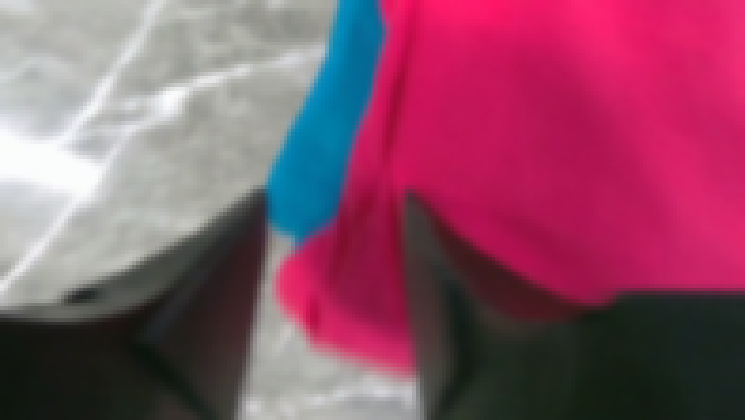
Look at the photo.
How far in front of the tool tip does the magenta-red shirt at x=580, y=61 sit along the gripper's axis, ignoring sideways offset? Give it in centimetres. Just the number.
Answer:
4.1
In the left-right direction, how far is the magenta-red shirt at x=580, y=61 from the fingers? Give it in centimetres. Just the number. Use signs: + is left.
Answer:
-7.6
